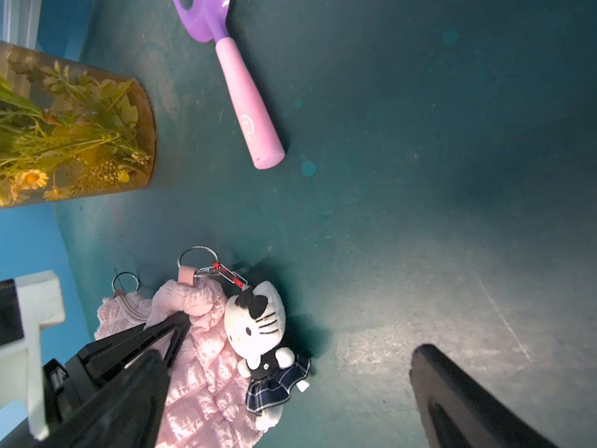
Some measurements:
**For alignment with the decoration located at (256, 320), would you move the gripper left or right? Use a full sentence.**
Measured against the claw, the decoration located at (256, 320) lies left.

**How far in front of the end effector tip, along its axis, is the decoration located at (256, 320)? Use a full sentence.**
The remaining forward travel before the fingers are even with the decoration located at (256, 320) is 0.088 m.

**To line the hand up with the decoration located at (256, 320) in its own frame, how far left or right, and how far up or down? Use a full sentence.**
The alignment correction needed for the decoration located at (256, 320) in the end effector's frame is 0.022 m left and 0.073 m down.

